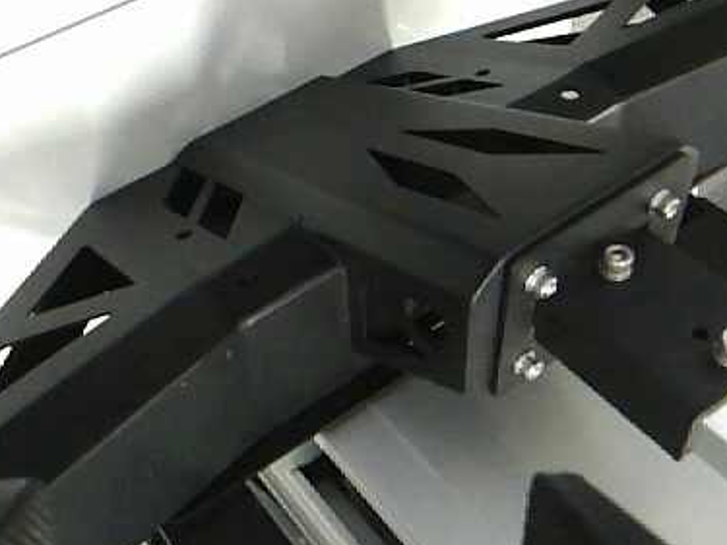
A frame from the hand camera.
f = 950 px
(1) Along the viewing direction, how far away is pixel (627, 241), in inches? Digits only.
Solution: 11.5
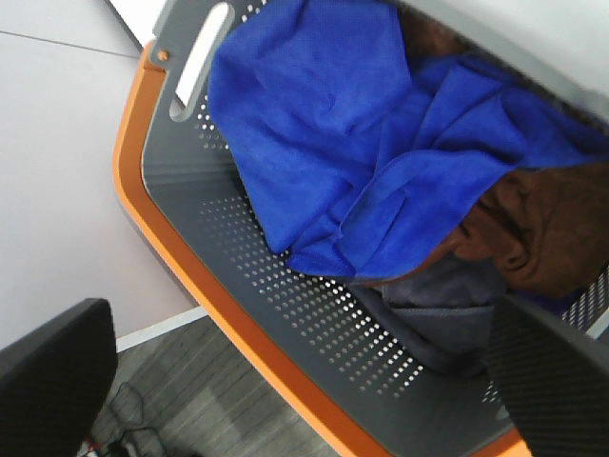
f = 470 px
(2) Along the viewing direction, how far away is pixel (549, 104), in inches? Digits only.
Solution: 13.6
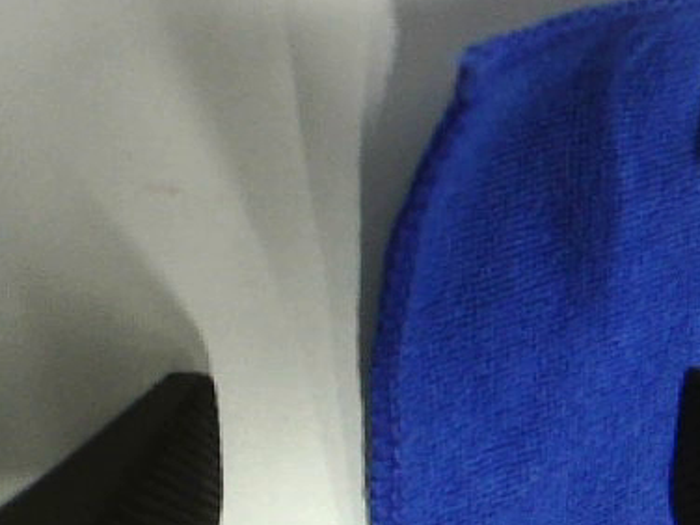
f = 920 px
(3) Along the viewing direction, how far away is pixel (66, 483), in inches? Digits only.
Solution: 3.7
